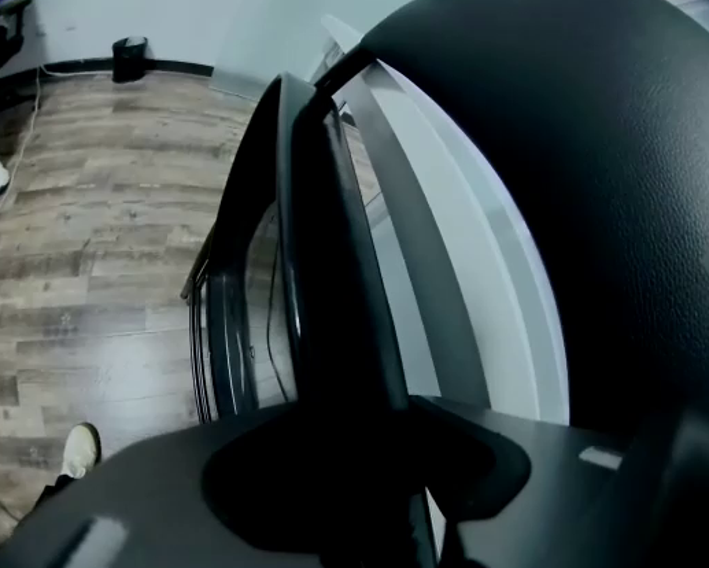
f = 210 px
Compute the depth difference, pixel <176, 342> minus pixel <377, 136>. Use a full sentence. Pixel <176, 342> is more remote from the camera than pixel <377, 136> by 35.3 cm.
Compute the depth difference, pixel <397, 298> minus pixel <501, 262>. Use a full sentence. Pixel <397, 298> is more remote from the camera than pixel <501, 262> by 82.0 cm.
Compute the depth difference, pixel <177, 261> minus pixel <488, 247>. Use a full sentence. Pixel <177, 261> is more remote from the camera than pixel <488, 247> by 51.3 cm.
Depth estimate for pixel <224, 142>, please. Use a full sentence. The distance between the lens and pixel <224, 142> is 87.5 cm.
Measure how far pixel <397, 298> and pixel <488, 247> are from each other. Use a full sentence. A straight line from pixel <397, 298> to pixel <488, 247> would be 83.0 cm long.
